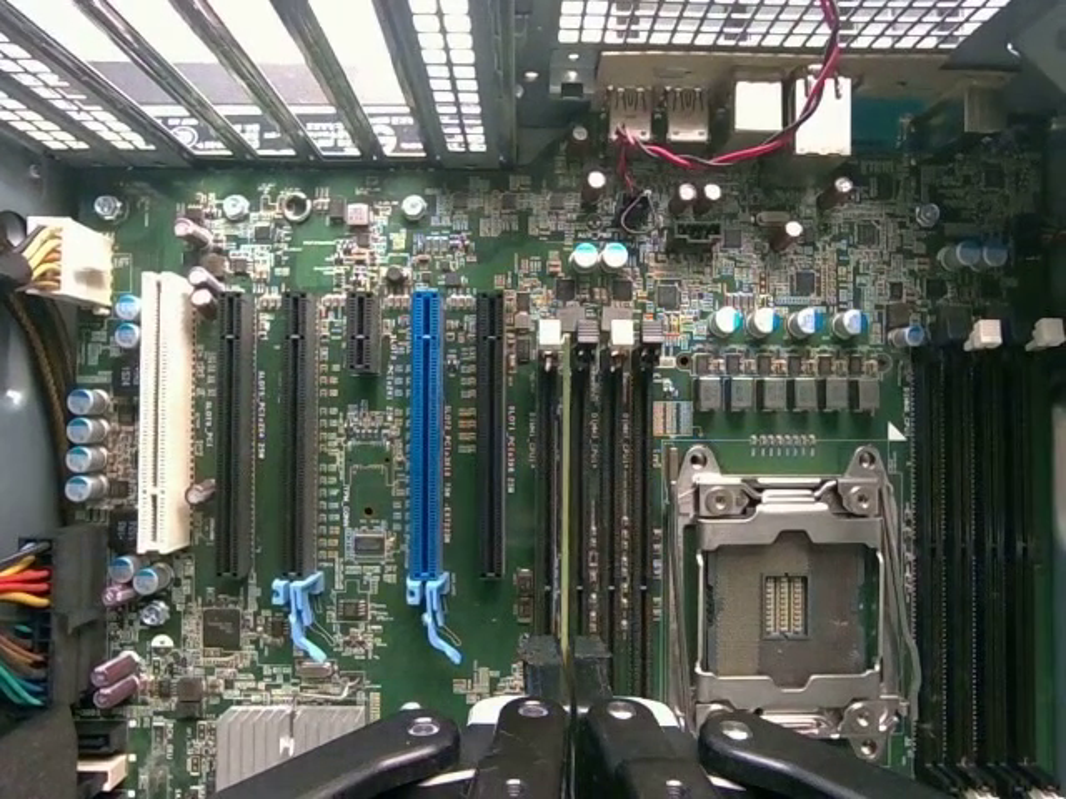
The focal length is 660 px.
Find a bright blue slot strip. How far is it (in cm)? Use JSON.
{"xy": [425, 433], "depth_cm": 20.7}
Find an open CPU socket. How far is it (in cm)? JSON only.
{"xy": [783, 601], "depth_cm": 21.2}
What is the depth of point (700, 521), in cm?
20.9
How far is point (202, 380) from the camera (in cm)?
21.3
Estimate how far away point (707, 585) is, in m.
0.21
